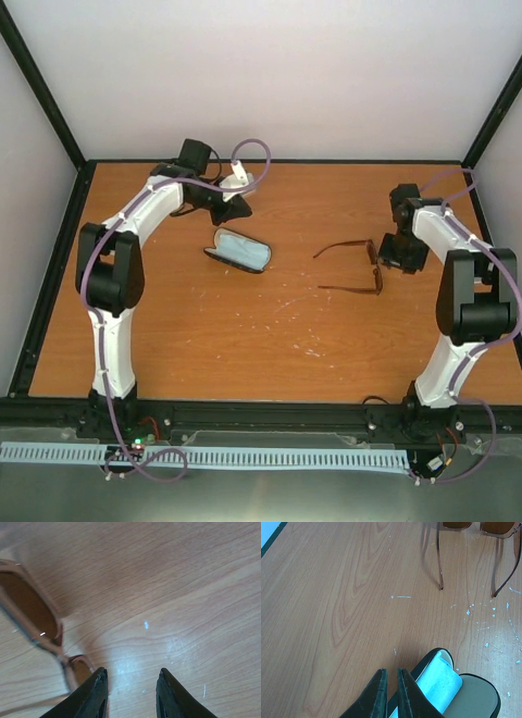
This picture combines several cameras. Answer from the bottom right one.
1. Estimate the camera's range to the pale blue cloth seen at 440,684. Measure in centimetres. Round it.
20 centimetres
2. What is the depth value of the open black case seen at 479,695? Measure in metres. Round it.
0.18 metres
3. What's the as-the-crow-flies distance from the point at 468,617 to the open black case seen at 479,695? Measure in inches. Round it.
5 inches
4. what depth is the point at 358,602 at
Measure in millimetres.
261 millimetres
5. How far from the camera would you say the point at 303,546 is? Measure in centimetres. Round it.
31 centimetres
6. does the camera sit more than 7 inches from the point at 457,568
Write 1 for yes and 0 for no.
1
